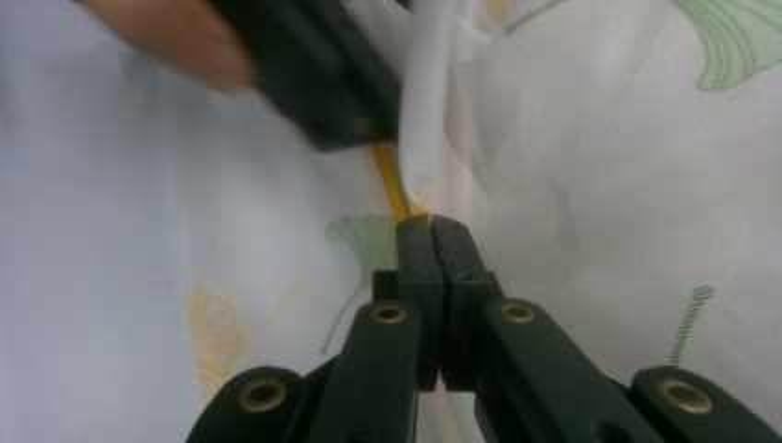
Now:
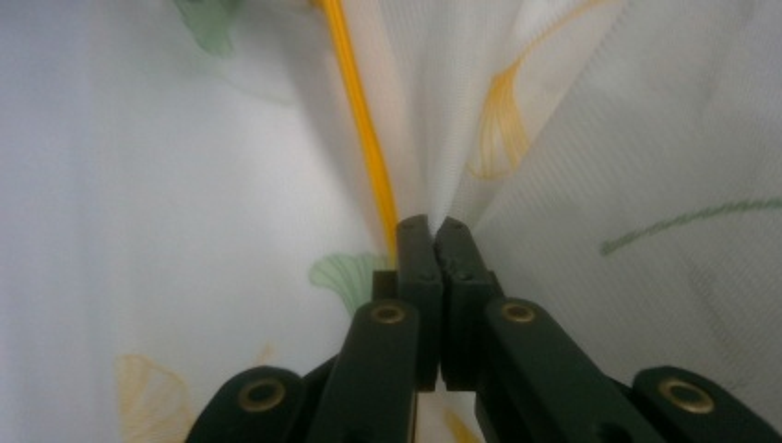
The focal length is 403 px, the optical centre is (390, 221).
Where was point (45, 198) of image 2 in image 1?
[84, 218]
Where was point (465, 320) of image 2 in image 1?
on the gripper
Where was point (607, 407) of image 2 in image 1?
on the gripper
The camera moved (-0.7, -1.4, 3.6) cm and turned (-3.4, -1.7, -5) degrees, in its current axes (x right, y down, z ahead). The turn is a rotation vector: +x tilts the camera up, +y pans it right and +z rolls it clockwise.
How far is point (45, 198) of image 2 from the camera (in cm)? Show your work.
Same point in image 1: (84, 218)
Lens distortion: small
Corrected for the turn = (84, 218) rotated by (3.4, 1.7, 5) degrees = (104, 169)
Shift in x = 104 − 45 = 59 px
Pixels from centre = 104 − 390 = -286 px
Depth = (focal length × move right − pixels from centre × move ahead) / shift = (403 × (-0.7) − (-286) × 3.6) / 59 = (-282.1 − (-1029.6)) / 59 = 747.5 / 59 = 12.7 cm
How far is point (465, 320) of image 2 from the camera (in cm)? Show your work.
Same point in image 1: it moves with the camera, so can't triangulate
Depth ≈ 7.8 cm
